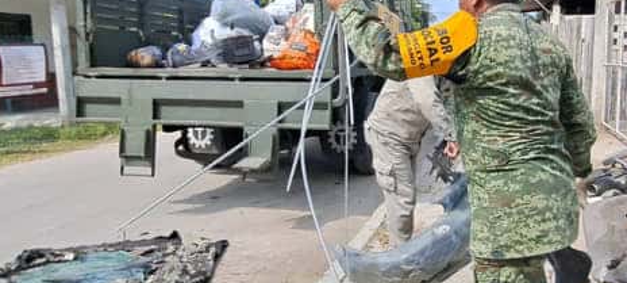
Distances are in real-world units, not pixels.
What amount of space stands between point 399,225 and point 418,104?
0.77 meters

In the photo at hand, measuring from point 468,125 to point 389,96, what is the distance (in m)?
1.76

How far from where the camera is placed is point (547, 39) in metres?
1.82

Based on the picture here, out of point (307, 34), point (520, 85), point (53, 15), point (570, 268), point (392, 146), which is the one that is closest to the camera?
point (520, 85)

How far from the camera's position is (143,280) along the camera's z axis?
3.66m

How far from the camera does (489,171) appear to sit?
72.0 inches

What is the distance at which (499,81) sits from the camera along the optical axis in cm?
171

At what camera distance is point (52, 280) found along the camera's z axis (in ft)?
12.3

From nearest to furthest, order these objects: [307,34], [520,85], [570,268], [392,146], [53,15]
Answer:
[520,85], [570,268], [392,146], [307,34], [53,15]

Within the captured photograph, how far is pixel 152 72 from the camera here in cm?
461

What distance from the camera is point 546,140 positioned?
5.92 ft

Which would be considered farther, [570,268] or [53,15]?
[53,15]

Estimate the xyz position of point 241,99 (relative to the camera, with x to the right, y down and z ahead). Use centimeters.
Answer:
(-50, -31, 428)

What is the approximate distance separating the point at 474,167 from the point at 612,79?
23.1 feet

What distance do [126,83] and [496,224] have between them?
138 inches

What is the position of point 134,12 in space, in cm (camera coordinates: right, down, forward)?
(-154, -114, 533)

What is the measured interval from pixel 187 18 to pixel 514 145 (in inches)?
197

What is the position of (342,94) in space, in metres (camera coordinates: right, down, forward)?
(0.18, -0.28, 3.42)

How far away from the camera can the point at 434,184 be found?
5.53m

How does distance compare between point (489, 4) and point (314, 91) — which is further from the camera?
point (314, 91)

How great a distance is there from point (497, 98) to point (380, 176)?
1923mm

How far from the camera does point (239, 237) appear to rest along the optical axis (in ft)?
14.9

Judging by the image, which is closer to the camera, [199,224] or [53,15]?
[199,224]
